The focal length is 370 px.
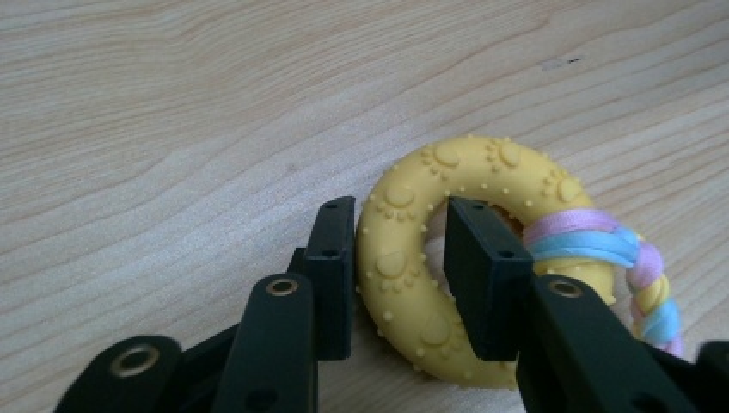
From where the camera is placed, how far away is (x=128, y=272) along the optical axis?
0.353ft

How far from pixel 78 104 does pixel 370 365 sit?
12.9 cm

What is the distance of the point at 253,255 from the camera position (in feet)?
0.37

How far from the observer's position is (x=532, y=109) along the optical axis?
0.449 feet

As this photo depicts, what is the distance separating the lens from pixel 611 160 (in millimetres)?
131

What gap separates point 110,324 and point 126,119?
0.219 ft

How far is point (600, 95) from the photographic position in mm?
141

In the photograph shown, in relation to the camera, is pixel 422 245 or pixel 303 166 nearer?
pixel 422 245

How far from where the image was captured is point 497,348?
0.238 feet

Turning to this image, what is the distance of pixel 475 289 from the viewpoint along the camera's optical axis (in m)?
0.07

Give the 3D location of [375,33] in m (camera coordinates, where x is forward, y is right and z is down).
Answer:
(0.145, 0.004, -0.067)

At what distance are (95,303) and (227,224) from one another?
4.1 centimetres

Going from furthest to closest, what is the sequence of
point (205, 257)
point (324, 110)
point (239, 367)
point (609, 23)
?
point (609, 23) > point (324, 110) > point (205, 257) > point (239, 367)

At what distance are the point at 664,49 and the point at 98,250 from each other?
0.22 m

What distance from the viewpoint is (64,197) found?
114mm

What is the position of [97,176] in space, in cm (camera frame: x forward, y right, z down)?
(11.7, -8.5, -1.0)

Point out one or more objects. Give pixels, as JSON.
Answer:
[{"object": "knobbly yellow ring toy", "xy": [404, 284]}, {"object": "braided pastel rope", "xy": [594, 246]}]
